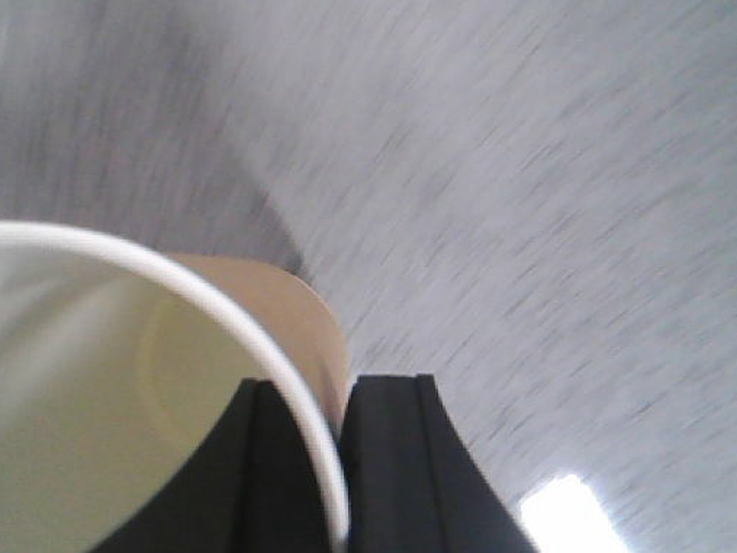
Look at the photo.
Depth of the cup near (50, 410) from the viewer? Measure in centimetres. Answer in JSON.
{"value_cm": 15.3}
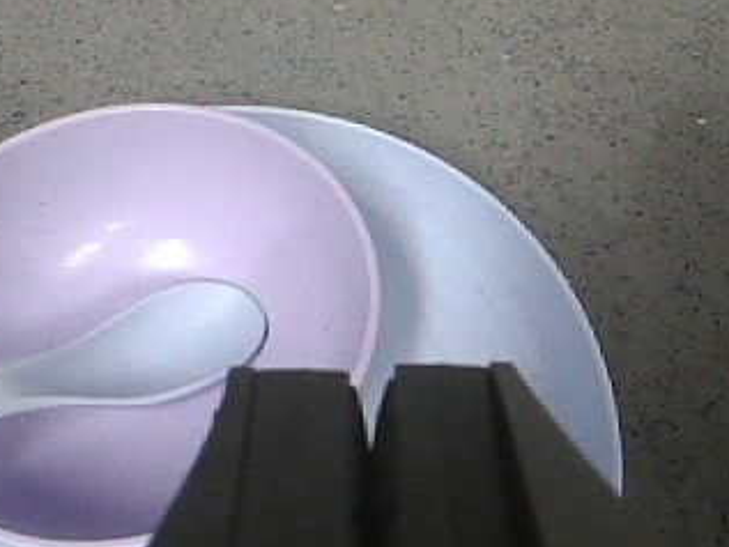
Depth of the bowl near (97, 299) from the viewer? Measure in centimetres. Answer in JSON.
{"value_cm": 35.0}
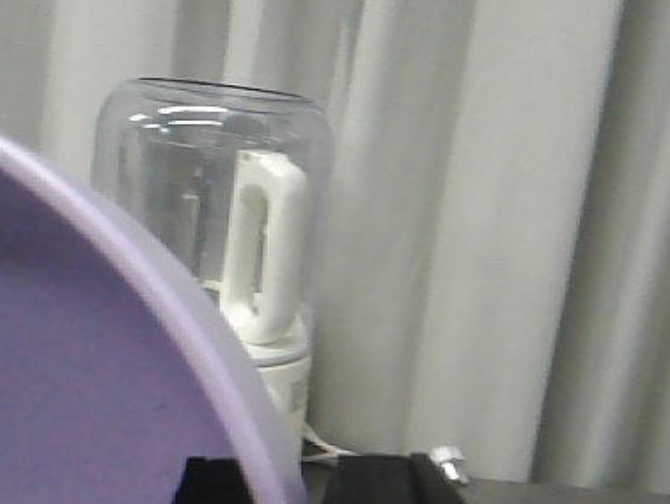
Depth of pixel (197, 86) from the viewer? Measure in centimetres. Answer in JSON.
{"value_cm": 75.6}
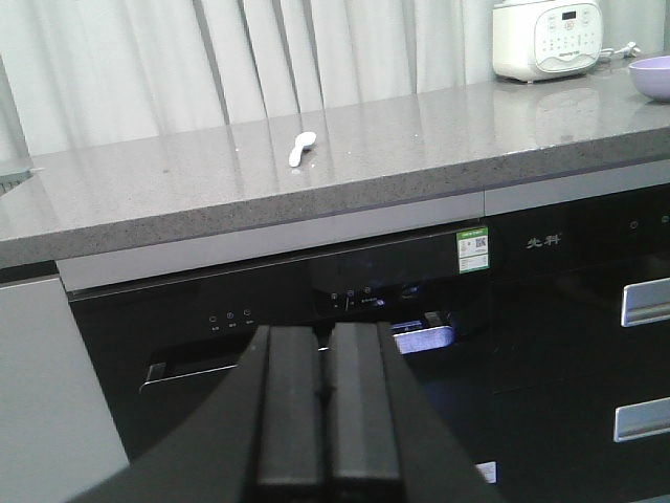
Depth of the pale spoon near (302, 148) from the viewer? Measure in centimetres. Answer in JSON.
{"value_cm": 85.6}
